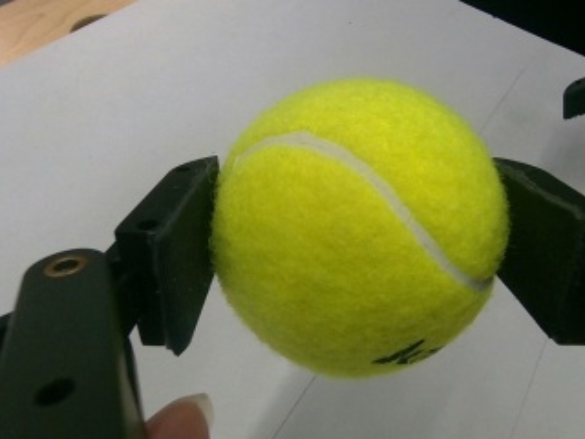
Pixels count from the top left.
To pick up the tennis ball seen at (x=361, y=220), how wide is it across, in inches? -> about 2.7 inches
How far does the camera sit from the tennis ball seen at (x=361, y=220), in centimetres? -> about 7.6 centimetres
